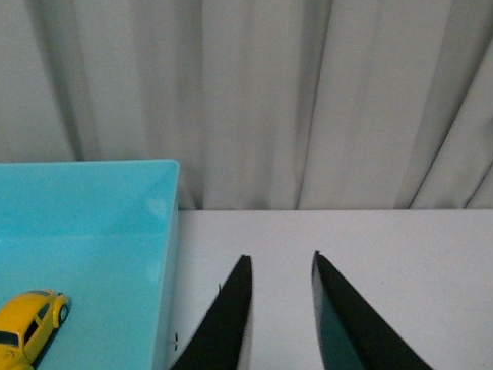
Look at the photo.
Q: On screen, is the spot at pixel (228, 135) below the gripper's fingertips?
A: no
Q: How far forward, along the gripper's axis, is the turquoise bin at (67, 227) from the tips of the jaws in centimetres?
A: 31.1 centimeters
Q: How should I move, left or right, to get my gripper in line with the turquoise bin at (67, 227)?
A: left
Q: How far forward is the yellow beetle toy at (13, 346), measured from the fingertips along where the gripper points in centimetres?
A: 13.6 centimeters
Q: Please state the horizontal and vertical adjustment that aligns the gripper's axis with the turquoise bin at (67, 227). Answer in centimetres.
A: left: 21.4 centimeters, then down: 23.0 centimeters
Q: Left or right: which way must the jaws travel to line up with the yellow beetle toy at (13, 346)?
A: left
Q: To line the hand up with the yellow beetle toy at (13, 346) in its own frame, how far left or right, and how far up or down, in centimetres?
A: left: 19.1 centimeters, then down: 21.6 centimeters
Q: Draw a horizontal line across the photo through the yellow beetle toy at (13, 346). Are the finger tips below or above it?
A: above
